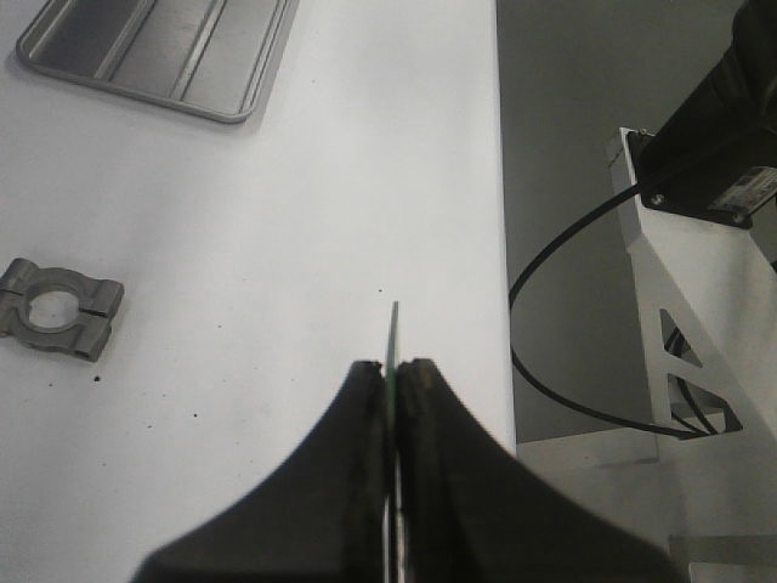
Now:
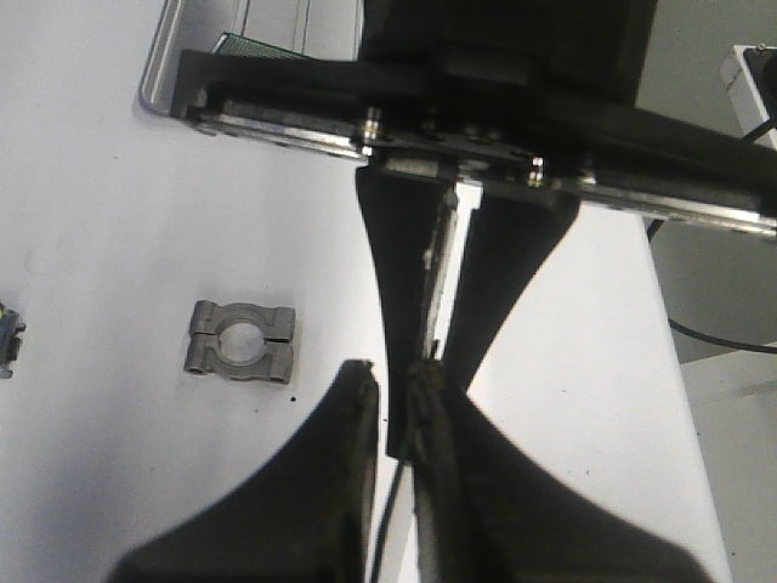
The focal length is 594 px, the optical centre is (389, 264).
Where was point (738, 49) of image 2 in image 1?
[623, 130]
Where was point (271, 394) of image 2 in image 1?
[73, 369]
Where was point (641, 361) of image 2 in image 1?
[476, 394]
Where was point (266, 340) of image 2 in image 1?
[81, 311]
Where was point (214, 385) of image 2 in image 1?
[9, 350]
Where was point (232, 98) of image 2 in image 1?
moved
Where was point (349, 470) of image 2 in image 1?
on the gripper
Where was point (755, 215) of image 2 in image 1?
moved
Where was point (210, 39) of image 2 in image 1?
[110, 11]
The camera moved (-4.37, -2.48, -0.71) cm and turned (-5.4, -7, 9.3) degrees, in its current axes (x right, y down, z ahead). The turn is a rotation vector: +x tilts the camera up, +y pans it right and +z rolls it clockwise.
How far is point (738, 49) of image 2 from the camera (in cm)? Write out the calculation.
In image 1: (623, 130)
Lens distortion: small
With the camera's turn undone = (623, 130) rotated by (5.4, 7, -9.3) degrees = (688, 14)
Disparity in x = 688 - 738 = -50 px
Pixels from centre = 688 - 389 = 299 px
Depth = (focal length × move right - pixels from centre × move ahead) / disparity = (594 × (-4.37) - 299 × (-0.71)) / (-50) = (-2595.78 - (-212.29)) / (-50) = -2383.49 / (-50) = 47.7 cm
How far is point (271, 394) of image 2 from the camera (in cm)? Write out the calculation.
In image 1: (73, 369)
Lens distortion: small
With the camera's turn undone = (73, 369) rotated by (5.4, 7, -9.3) degrees = (179, 349)
Disparity in x = 179 - 271 = -92 px
Pixels from centre = 179 - 389 = -210 px
Depth = (focal length × move right - pixels from centre × move ahead) / disparity = (594 × (-4.37) - (-210) × (-0.71)) / (-92) = (-2595.78 - 149.1) / (-92) = -2744.88 / (-92) = 29.8 cm
